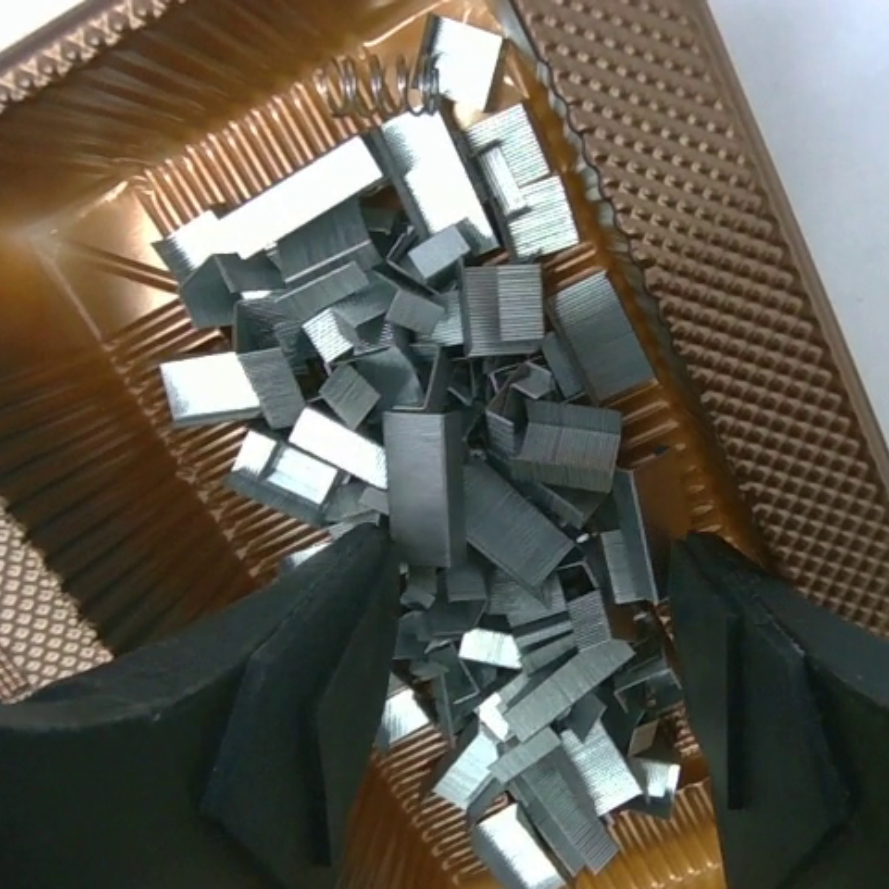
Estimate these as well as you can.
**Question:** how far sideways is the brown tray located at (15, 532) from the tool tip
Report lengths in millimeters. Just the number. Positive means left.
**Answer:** 76

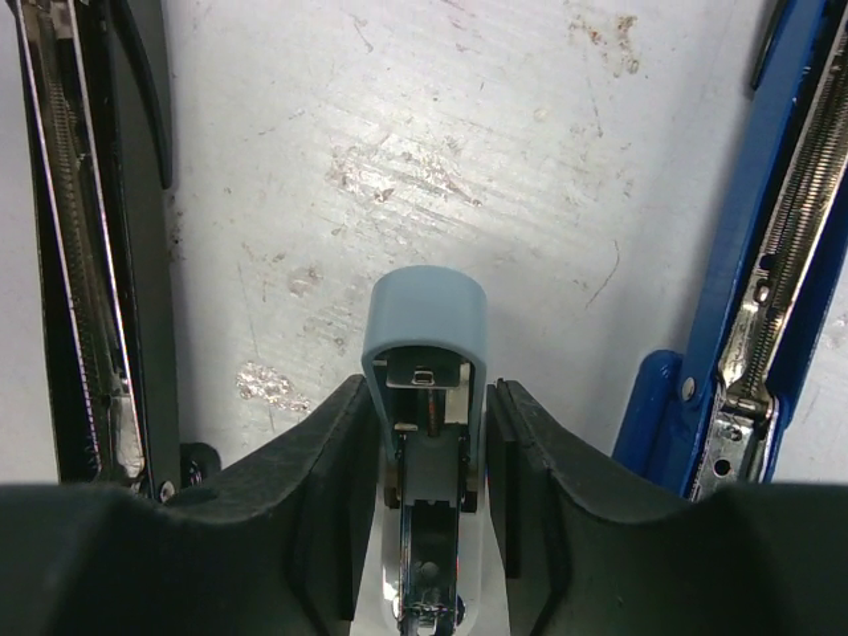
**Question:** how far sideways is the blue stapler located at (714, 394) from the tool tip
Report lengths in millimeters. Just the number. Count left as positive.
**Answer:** -66

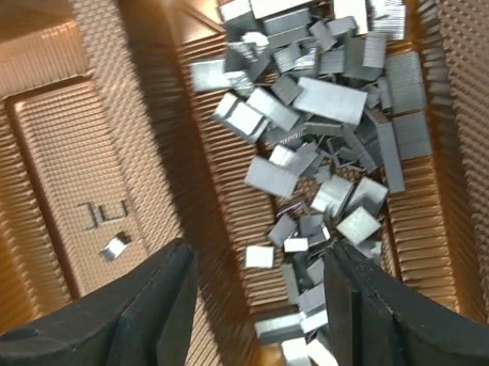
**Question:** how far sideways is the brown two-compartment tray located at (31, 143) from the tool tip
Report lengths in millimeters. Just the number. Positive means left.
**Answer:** 107

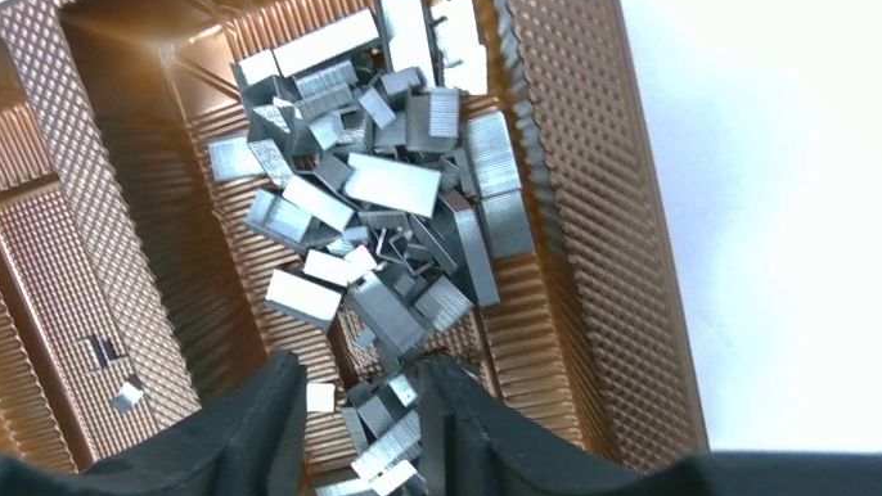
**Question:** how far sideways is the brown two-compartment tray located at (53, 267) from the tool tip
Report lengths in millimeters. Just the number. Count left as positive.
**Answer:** 108

